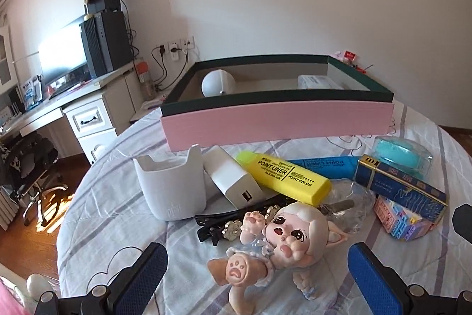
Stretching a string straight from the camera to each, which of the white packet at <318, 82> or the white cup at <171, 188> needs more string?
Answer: The white packet
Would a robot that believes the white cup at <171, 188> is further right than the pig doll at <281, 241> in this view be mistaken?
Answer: Yes
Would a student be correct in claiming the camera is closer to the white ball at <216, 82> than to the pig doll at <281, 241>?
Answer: No
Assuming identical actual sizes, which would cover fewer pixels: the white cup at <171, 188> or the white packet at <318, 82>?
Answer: The white packet
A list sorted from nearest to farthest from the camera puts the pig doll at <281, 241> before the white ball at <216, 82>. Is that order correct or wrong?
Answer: Correct
